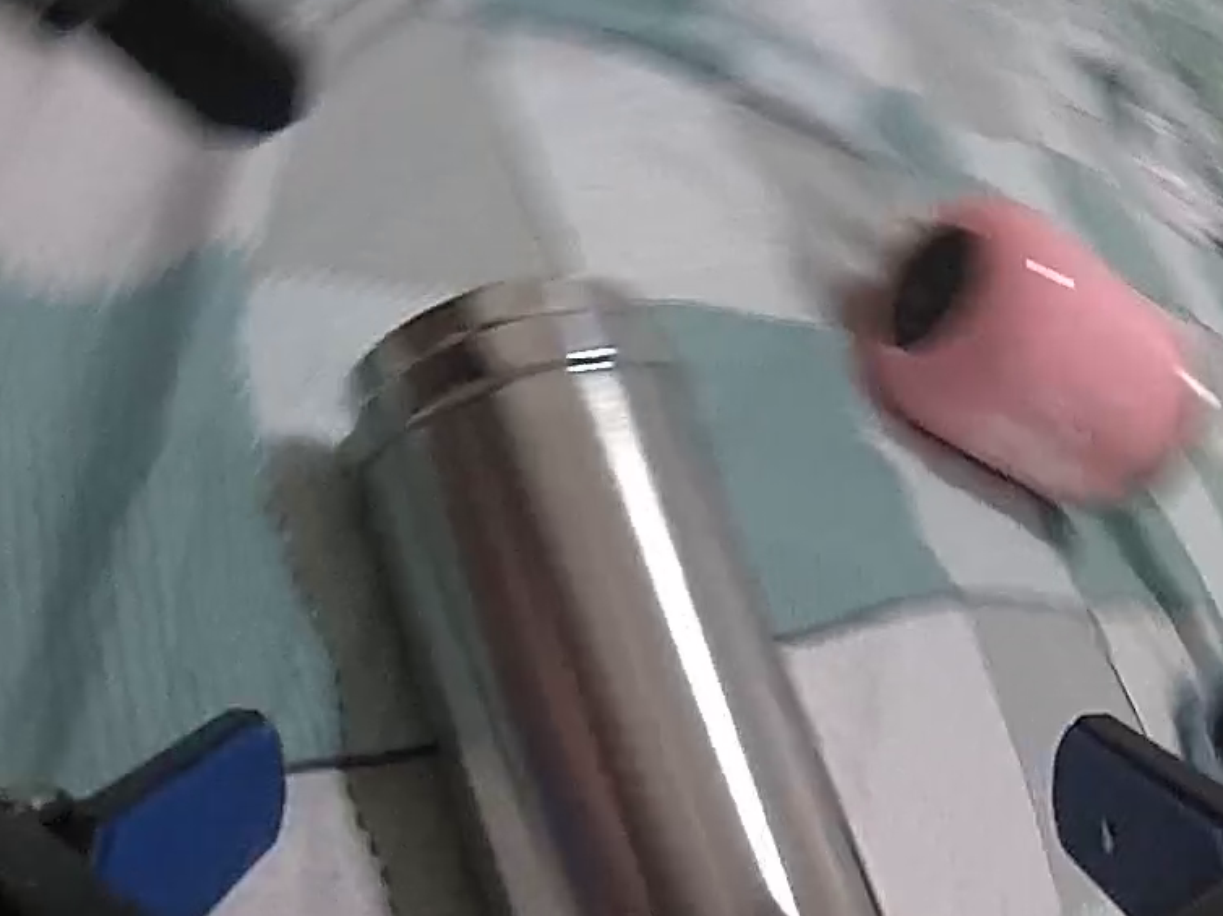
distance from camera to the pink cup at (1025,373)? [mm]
It's roughly 376 mm from the lens.
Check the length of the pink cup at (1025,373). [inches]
That's around 4.9 in.
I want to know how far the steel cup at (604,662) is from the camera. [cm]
It's 17.6 cm away.
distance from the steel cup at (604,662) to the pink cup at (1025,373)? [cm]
It's about 24.1 cm.
